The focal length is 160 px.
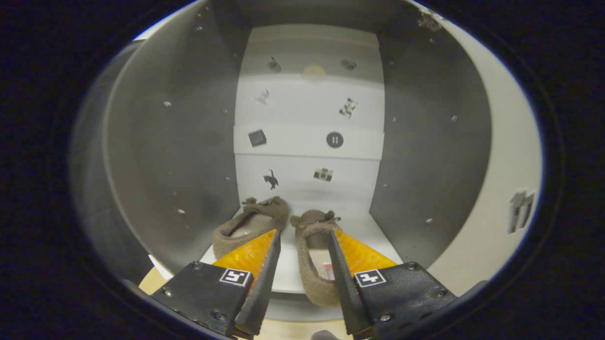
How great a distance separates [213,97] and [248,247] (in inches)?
10.98

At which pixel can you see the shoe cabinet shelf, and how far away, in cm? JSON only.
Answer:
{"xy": [287, 278], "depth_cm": 17.7}

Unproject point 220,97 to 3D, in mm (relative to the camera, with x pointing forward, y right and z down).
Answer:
(251, -160, -162)

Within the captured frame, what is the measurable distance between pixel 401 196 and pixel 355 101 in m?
0.26

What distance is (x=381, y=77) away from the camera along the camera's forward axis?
1.002 feet

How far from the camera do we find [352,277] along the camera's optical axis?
67mm

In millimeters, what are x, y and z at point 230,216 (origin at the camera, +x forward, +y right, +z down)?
(334, -169, 124)

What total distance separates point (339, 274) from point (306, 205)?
312mm

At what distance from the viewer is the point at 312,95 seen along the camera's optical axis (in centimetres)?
33.0

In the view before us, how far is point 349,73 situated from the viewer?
312mm

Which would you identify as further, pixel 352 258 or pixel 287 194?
pixel 287 194

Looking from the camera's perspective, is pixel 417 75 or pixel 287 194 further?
pixel 287 194

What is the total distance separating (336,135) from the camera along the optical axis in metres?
0.35

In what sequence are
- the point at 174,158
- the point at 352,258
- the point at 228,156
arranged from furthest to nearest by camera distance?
the point at 228,156 > the point at 174,158 > the point at 352,258

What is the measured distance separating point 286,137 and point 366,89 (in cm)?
24.2

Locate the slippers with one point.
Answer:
(260, 221)

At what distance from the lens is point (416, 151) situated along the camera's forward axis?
0.21 meters

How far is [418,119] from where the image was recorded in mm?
201

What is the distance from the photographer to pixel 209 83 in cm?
20.2
